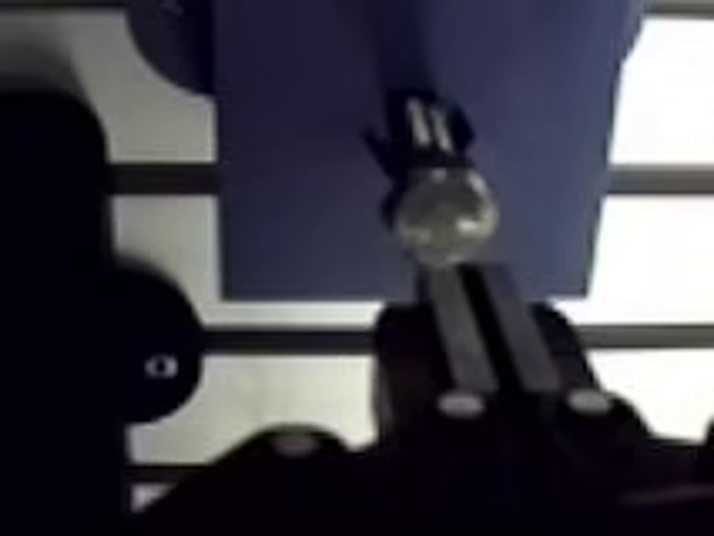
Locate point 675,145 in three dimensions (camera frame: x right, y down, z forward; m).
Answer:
(0.081, -0.030, 0.320)

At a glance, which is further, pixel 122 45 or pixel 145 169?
pixel 145 169

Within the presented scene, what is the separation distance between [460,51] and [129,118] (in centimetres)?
11.1

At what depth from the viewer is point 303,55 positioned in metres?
0.224

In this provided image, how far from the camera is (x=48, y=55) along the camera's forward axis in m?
0.298

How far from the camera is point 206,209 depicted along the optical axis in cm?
32.4

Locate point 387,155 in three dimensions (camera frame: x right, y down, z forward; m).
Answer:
(0.005, -0.020, 0.233)

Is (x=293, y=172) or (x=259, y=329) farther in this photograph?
(x=259, y=329)

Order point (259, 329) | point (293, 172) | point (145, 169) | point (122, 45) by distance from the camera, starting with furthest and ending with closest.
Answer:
point (259, 329) > point (145, 169) > point (122, 45) > point (293, 172)

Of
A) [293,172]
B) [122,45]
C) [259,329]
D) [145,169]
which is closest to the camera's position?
[293,172]

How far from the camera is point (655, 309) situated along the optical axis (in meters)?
0.349

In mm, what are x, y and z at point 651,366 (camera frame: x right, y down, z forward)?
(84, 29, 361)

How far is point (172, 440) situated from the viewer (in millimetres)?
367

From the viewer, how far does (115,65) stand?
301 mm

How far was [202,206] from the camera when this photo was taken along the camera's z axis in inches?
12.74

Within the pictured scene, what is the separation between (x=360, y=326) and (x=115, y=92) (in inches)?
3.67

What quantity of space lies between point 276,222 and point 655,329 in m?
0.155

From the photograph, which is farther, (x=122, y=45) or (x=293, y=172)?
(x=122, y=45)

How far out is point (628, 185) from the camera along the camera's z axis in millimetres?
331

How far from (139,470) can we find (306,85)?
18.1 cm

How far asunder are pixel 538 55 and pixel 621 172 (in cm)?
10.9

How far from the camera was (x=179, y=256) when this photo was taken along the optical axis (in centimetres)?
33.2
